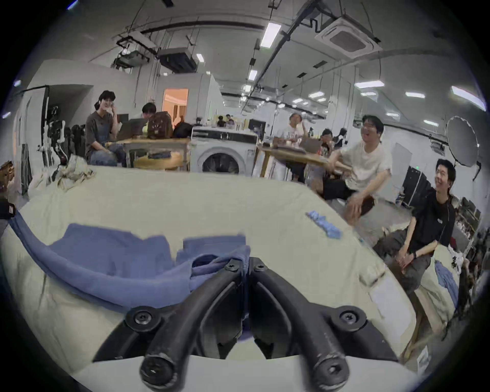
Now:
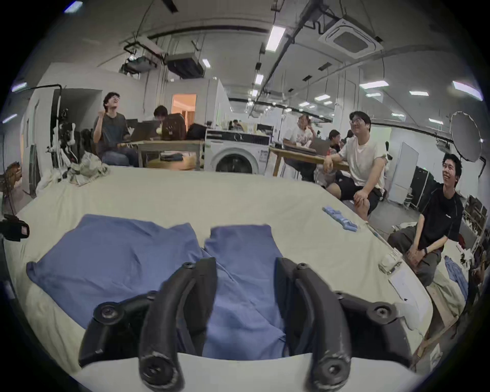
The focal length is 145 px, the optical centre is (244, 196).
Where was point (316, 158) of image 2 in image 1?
[307, 158]
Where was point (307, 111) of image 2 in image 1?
[300, 108]
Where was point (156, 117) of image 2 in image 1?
[144, 114]
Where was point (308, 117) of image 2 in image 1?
[301, 114]
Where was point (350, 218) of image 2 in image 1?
[335, 224]
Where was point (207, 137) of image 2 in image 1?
[193, 136]
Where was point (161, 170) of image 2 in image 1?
[146, 172]
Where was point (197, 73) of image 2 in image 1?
[189, 67]
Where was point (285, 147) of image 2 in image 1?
[273, 146]
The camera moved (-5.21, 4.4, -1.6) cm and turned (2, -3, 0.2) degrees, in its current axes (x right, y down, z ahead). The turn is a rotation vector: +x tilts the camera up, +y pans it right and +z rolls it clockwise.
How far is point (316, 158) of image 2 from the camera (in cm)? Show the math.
In image 1: (307, 158)
Lens distortion: too large to triangulate
Depth by eye: about 126.6 cm
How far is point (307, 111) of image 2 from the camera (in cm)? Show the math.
In image 1: (300, 108)
Lens distortion: too large to triangulate
Depth by eye: about 643.0 cm
